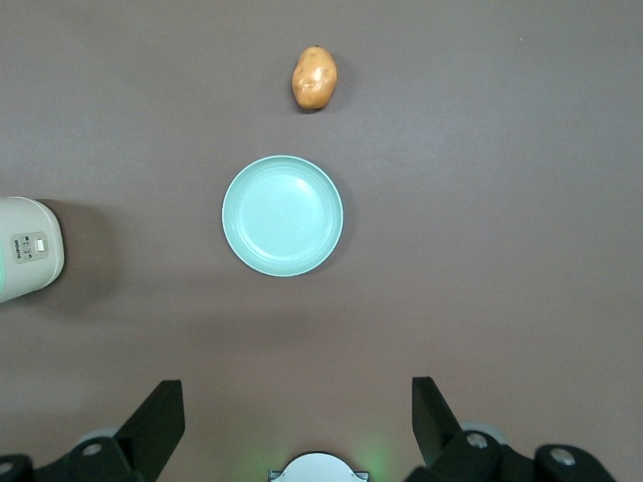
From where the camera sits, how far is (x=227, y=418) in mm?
702

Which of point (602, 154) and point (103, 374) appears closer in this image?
point (602, 154)

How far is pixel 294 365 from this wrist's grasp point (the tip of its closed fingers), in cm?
55.8

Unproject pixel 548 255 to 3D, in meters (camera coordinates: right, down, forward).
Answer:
(0.376, 0.023, 0.651)

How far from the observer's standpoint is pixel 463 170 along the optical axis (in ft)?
2.091

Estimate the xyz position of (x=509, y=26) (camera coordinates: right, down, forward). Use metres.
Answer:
(0.292, -0.342, 0.609)

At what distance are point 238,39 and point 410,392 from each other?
66.5 cm

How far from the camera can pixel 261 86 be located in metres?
0.629

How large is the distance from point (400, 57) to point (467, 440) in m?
0.632

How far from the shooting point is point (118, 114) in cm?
64.0

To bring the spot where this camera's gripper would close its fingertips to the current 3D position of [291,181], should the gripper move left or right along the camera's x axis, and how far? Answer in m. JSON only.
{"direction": "left", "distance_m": 0.046}

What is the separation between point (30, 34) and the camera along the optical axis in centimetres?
62.7

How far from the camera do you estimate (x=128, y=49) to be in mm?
626

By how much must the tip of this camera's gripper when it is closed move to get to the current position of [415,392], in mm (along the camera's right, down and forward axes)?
(40, -2, -24)

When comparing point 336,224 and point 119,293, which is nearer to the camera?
point 336,224

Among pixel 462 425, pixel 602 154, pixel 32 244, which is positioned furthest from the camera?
pixel 462 425

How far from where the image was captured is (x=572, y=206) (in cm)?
64.0

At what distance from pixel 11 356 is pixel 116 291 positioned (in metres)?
0.235

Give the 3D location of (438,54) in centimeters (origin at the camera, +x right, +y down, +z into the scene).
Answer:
(18.0, -30.0, 61.6)

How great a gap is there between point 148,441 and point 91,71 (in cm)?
70.6

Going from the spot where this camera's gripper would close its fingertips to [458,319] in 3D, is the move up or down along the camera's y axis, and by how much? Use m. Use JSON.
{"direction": "down", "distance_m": 0.082}

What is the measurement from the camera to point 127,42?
2.051ft

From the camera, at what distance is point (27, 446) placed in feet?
2.348

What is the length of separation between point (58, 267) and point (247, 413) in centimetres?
41.3

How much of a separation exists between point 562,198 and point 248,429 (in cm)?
68.0

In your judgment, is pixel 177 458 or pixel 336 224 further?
pixel 177 458

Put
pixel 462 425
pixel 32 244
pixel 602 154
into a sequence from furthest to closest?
pixel 462 425
pixel 602 154
pixel 32 244
